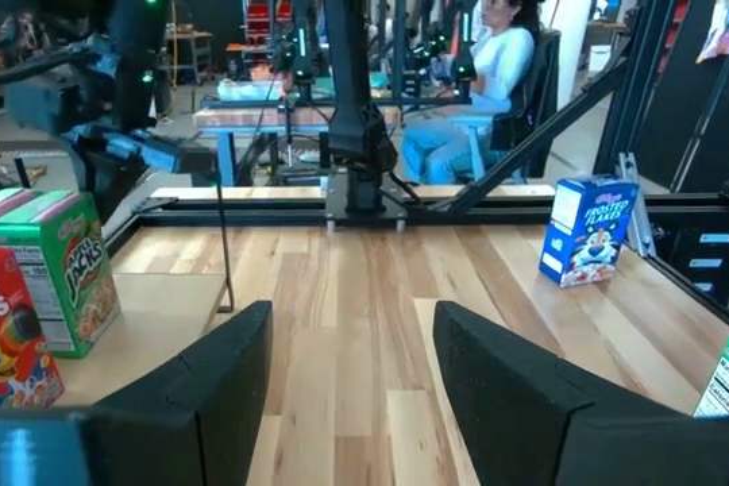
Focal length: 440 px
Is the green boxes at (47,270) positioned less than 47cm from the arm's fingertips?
yes
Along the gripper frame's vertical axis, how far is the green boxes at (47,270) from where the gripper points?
down: 7.0cm
